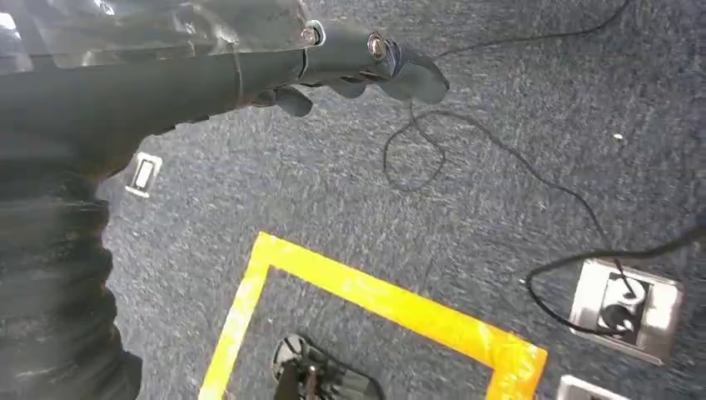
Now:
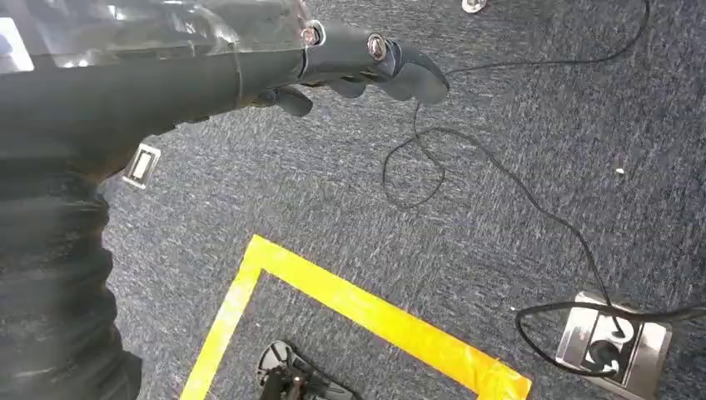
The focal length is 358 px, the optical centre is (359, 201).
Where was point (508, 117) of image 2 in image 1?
[503, 94]
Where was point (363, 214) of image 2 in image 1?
[366, 202]
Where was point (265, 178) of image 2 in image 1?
[267, 176]
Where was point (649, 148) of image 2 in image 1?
[645, 112]
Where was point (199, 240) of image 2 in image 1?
[206, 242]
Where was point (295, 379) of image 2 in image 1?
[311, 369]
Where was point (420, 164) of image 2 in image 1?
[419, 148]
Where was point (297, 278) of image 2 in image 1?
[306, 271]
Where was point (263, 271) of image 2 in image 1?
[271, 267]
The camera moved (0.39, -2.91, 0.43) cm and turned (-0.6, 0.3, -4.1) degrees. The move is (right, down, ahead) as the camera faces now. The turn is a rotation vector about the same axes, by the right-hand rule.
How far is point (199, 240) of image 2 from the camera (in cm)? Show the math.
Match in image 1: (206, 242)
Lens distortion: small
Without the rotation = (206, 242) rotated by (0.6, -0.3, 4.1) degrees = (202, 227)
Parallax in y = 227 - 240 = -13 px
Pixels from centre = 227 - 201 = 26 px
Depth = (focal length * move down - pixels from centre * move ahead) / parallax = (358 * (-2.91) - 26 * 0.43) / (-13) = (-1041.78 - 11.18) / (-13) = -1052.96 / (-13) = 81.0 cm
